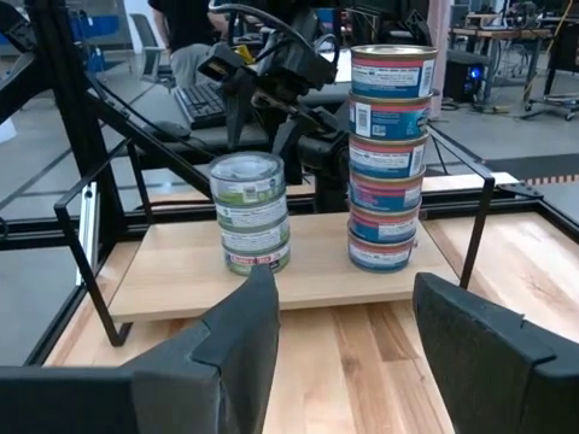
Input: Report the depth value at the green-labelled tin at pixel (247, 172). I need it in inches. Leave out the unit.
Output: 16.1
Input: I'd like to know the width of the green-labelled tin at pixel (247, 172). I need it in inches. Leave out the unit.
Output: 3.1
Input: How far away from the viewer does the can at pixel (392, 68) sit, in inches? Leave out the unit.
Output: 13.9
